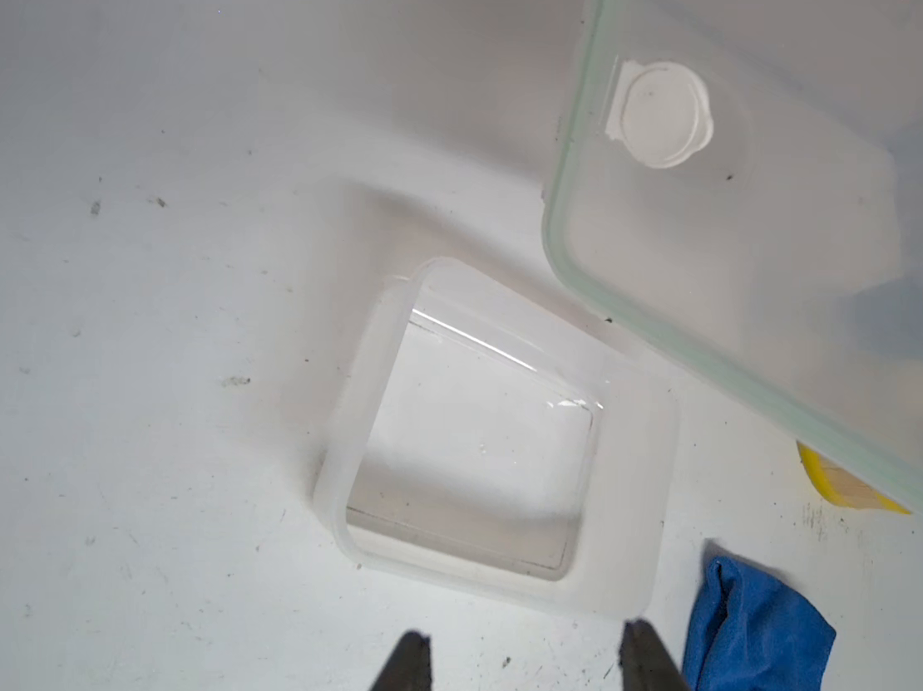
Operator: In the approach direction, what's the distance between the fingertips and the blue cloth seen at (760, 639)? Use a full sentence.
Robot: In the pointing direction, the distance still to close between the jaws and the blue cloth is 22 cm.
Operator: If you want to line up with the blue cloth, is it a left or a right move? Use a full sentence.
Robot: With the gripper as reference, the blue cloth sits to the right.
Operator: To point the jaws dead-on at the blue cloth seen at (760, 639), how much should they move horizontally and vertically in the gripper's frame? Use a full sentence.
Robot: Move the gripper 19 cm to the right and 30 cm down.
